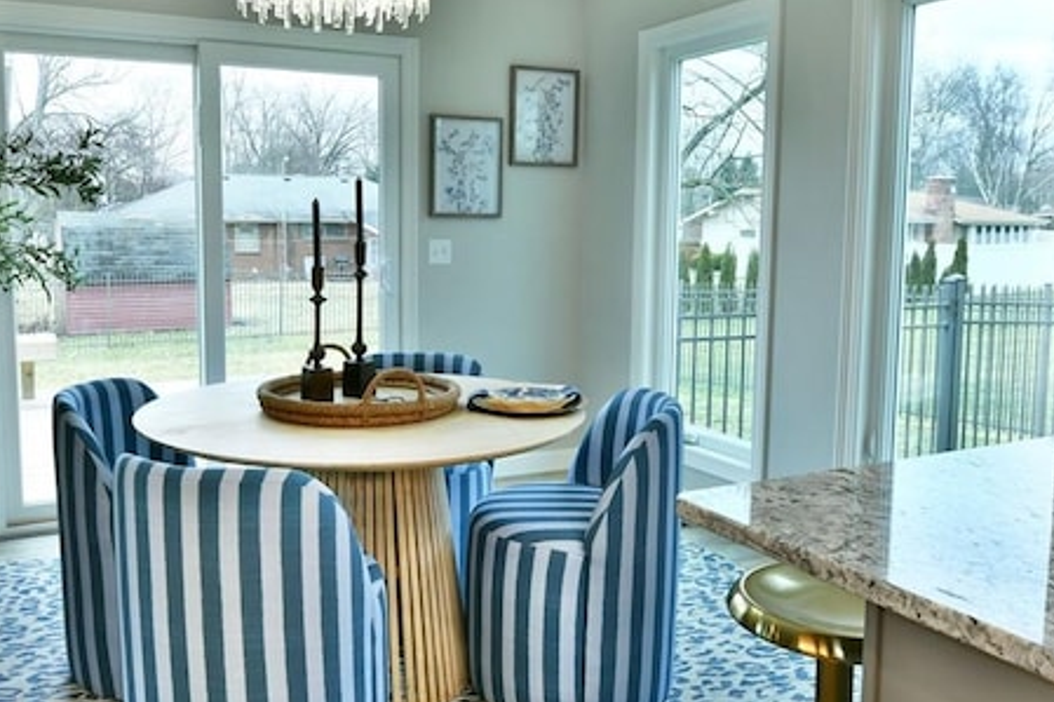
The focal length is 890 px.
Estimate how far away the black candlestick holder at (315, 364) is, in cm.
235.4
